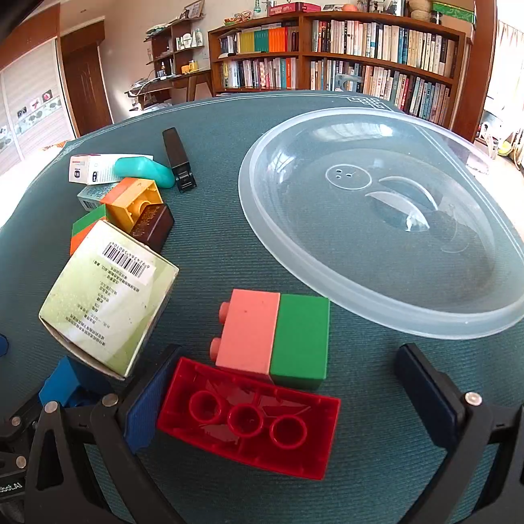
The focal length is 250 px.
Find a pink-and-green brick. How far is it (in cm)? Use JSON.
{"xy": [276, 335], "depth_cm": 8.5}
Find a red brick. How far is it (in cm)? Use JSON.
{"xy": [252, 423], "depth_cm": 7.5}
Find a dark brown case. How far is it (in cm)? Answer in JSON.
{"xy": [153, 226], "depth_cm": 13.8}
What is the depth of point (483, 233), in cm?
15.1
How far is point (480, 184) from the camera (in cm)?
17.2
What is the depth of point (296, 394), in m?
0.08
